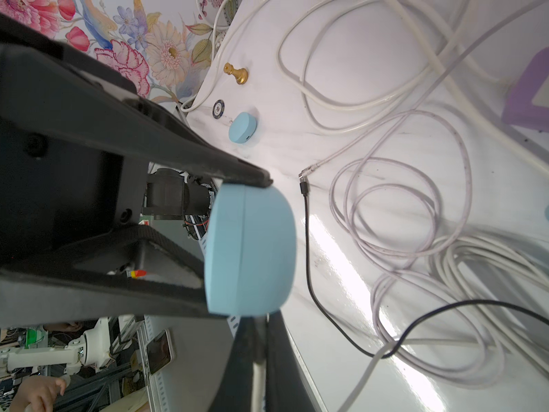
As far as I can tell, point (x=168, y=250) is 11 cm from the camera.
As far as I can tell, point (x=222, y=103) is 49 cm from the camera.
As far as I can tell, point (x=309, y=392) is 34 cm from the camera.
As far as I can tell, point (x=403, y=363) is 27 cm from the camera.
As far as I can tell, point (x=308, y=177) is 35 cm from the camera.
As far as I can tell, point (x=248, y=244) is 7 cm from the camera.
